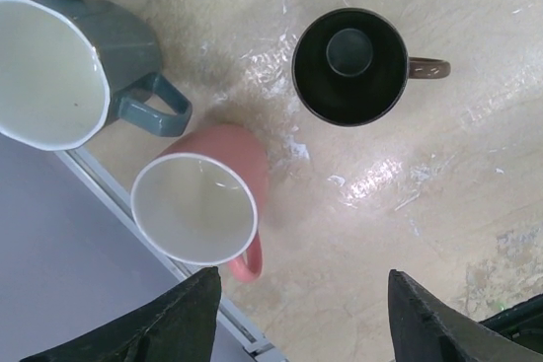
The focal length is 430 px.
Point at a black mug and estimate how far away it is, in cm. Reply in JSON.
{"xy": [355, 66], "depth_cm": 31.8}
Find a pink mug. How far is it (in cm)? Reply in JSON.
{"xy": [198, 193], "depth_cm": 34.5}
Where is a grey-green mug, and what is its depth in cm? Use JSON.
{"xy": [56, 56], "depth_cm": 26.3}
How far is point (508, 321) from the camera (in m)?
0.428
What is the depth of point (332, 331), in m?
0.449
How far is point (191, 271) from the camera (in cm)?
42.8
